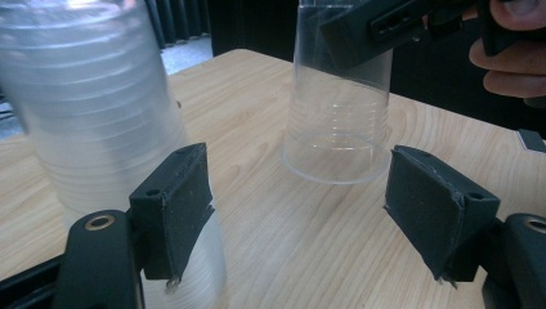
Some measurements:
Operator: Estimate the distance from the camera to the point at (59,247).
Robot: 223 mm
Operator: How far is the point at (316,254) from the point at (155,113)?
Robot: 168 mm
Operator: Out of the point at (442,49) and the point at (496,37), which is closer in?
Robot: the point at (496,37)
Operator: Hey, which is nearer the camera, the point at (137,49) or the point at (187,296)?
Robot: the point at (137,49)
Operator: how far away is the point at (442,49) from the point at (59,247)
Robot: 1217 mm
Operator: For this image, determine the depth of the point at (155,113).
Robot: 109 mm
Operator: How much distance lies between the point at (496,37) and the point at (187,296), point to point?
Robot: 211 mm
